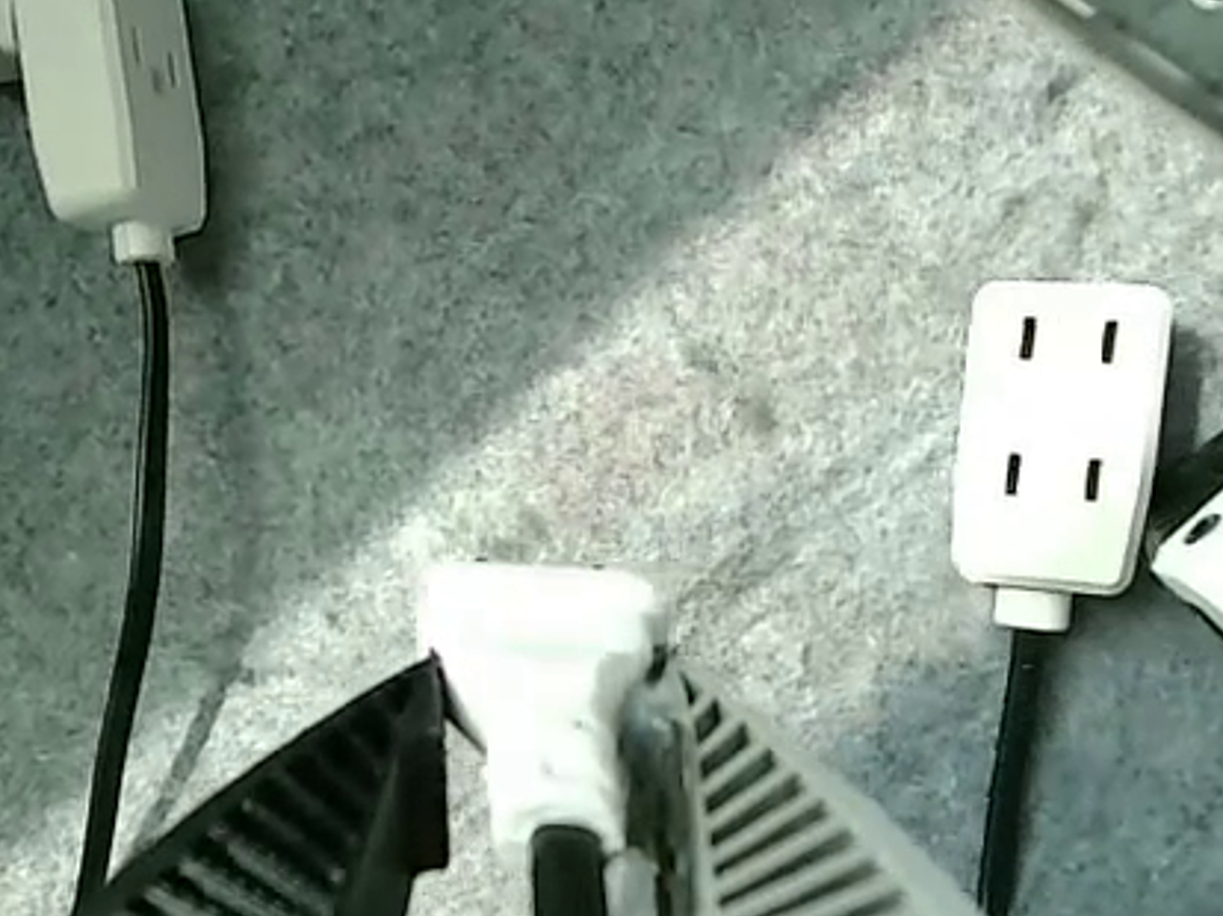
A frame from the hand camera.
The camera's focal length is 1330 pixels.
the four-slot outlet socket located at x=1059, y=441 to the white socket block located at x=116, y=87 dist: 17 cm.
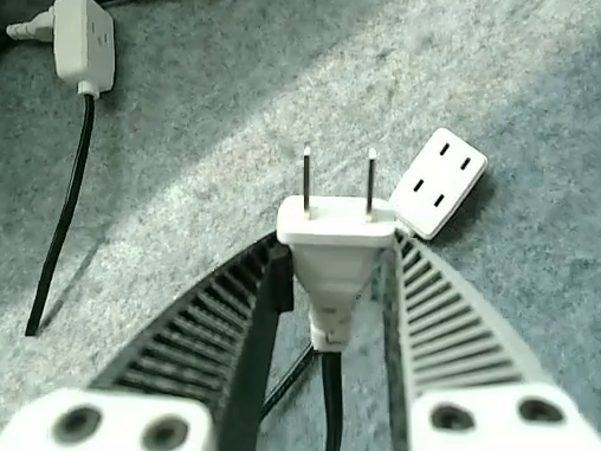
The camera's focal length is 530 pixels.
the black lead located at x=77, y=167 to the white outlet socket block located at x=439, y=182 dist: 19 cm.
